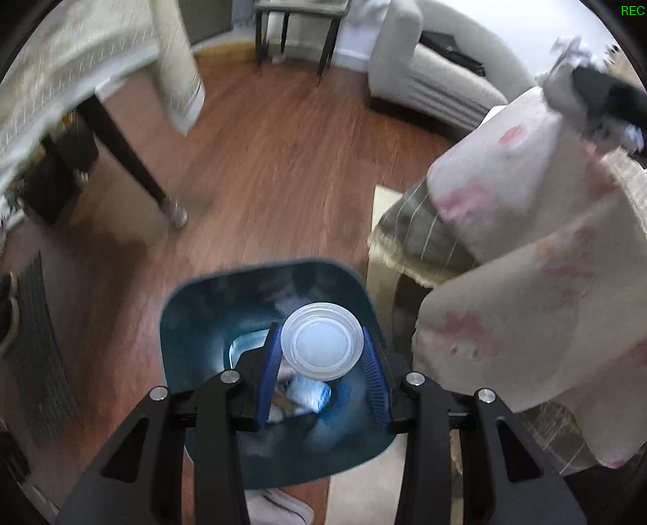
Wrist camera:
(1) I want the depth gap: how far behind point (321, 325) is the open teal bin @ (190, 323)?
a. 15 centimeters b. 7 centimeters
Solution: a
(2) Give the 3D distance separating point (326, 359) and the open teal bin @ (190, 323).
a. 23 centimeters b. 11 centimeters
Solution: a
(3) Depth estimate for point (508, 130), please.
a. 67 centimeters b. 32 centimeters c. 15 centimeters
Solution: c
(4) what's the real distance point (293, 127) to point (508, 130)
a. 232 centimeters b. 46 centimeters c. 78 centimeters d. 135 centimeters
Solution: c
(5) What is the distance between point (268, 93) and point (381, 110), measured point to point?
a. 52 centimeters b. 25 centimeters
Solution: a
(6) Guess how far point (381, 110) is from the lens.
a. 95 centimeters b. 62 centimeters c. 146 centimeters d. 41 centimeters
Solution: a
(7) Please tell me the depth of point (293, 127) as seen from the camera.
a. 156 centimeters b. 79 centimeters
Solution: b
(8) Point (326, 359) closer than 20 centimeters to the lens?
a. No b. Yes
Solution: b
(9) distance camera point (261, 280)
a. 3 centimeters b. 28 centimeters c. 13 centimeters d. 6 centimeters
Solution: b
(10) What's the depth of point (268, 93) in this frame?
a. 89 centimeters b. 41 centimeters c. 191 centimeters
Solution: a
